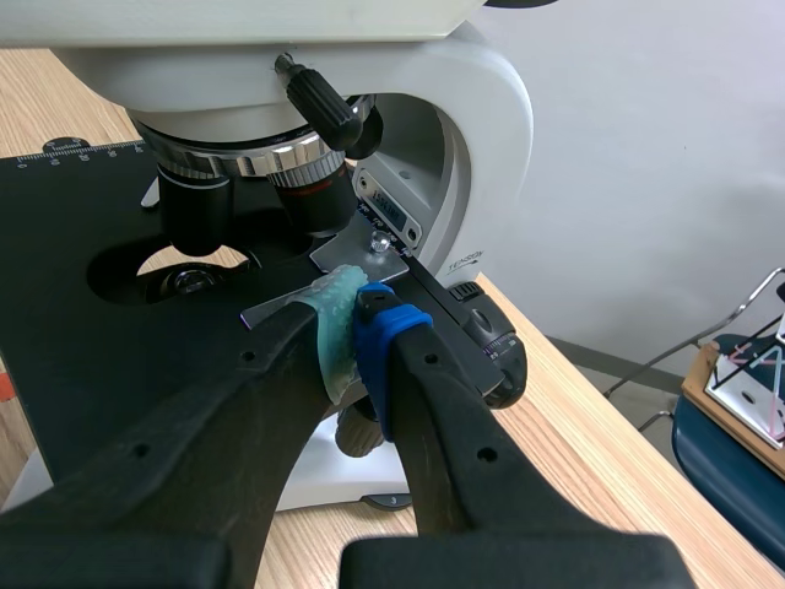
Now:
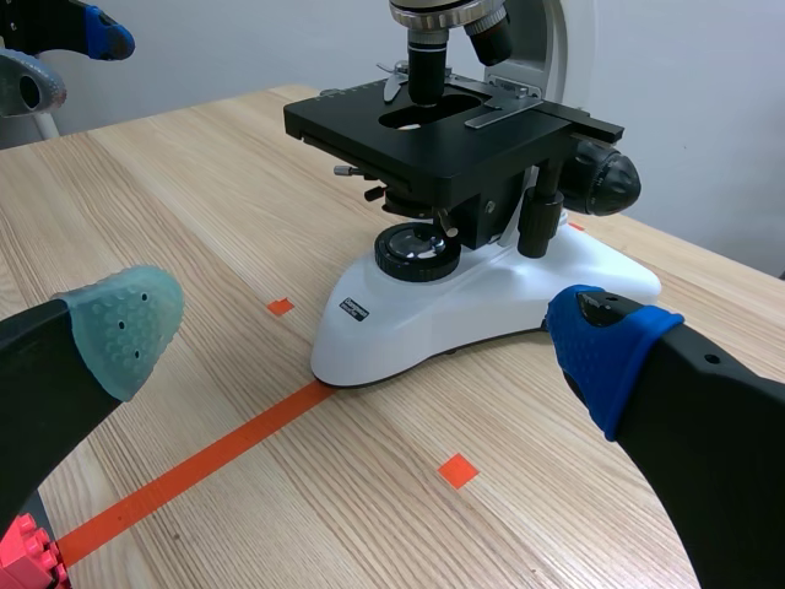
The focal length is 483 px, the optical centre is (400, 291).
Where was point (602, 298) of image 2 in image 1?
on the gripper
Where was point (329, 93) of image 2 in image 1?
[60, 151]
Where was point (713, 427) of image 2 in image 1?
on the gripper
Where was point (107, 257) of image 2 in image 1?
out of view
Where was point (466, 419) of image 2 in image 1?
out of view
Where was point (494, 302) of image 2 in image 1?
[289, 486]
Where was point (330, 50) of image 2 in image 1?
out of view
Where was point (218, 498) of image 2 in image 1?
out of view
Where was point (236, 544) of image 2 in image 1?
out of view
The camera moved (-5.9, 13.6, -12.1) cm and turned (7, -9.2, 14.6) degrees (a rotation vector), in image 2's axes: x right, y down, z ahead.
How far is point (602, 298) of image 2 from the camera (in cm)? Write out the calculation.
Same point in image 1: it moves with the camera, so can't triangulate
Estimated depth ≈ 10.2 cm
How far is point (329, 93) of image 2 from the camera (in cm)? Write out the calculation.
Same point in image 1: (60, 151)
Lens distortion: small
With the camera's turn undone = (60, 151) rotated by (-7, 9.2, -14.6) degrees = (155, 293)
Parallax in y = 293 - 93 = 200 px
Pixels from centre = 293 - 291 = 2 px
Depth = (focal length × move down - pixels from centre × move ahead) / parallax = (483 × 13.6 - 2 × (-12.1)) / 200 = (6568.8 - (-24.2)) / 200 = 6593 / 200 = 33.0 cm
